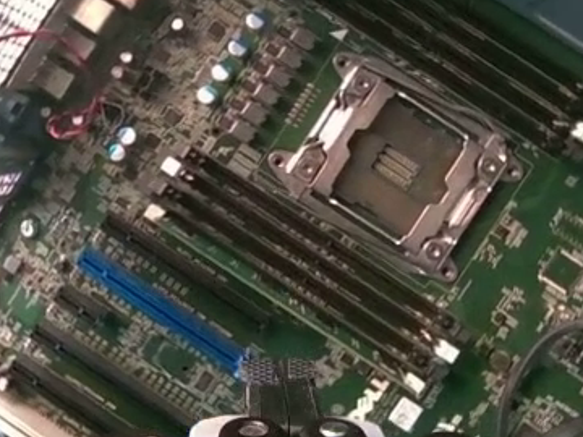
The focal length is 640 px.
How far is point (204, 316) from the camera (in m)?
0.305
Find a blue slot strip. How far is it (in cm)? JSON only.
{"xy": [127, 285], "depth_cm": 29.7}
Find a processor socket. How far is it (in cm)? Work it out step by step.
Position in the image: (400, 164)
Edge pixels: (323, 117), (475, 212)
Span in the image = sqrt((475 - 323)**2 + (212 - 117)**2) = 179 px
Physical span ~ 8.3 cm
Distance = focal length * physical span / span in the image = 640 * 8.3 / 179 = 29.7 cm
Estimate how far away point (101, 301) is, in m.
0.308
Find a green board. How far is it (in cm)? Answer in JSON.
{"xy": [554, 250], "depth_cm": 29.9}
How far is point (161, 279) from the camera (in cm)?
30.5
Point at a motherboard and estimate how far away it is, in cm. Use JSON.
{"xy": [336, 164], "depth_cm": 29.5}
